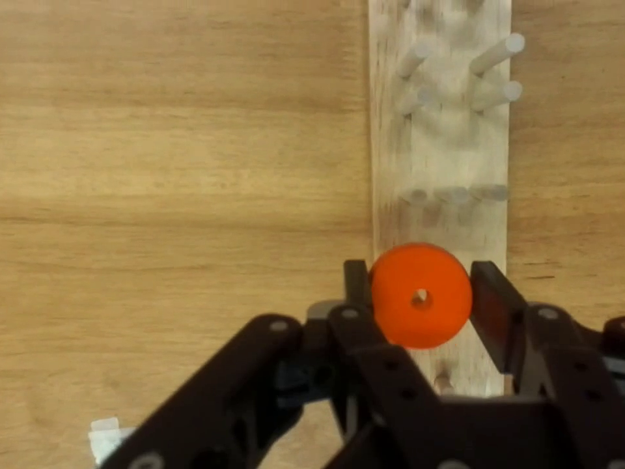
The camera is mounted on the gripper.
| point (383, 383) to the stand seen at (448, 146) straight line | 0.127 metres |
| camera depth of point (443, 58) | 0.187 metres |
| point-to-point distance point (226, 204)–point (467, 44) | 0.117 metres |
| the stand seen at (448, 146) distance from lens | 0.192 metres |
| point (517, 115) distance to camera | 0.194 metres |
